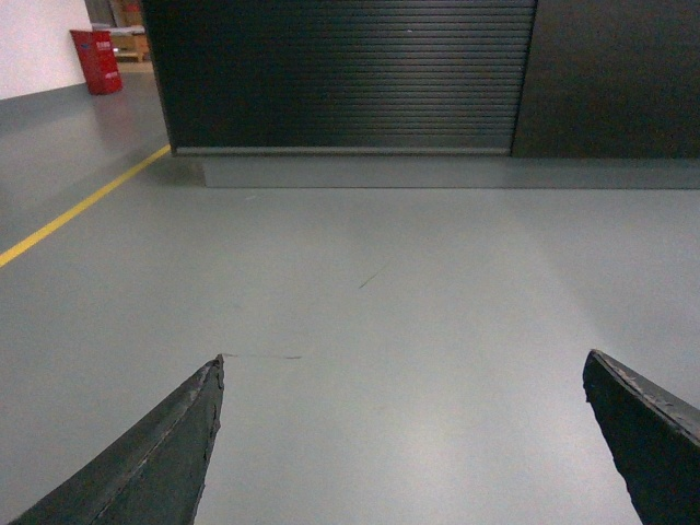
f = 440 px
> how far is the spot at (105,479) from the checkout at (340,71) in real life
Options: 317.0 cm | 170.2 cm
170.2 cm
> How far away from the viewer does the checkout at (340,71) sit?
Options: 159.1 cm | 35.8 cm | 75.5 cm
159.1 cm
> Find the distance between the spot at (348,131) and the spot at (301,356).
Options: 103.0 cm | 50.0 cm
103.0 cm
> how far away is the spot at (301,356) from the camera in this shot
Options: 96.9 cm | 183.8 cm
96.9 cm
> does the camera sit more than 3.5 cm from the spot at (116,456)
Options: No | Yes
Yes
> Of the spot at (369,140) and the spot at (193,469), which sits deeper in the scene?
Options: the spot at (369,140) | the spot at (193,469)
the spot at (369,140)
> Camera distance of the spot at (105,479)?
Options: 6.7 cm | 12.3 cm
6.7 cm
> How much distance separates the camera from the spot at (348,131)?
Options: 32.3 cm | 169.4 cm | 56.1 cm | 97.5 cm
169.4 cm
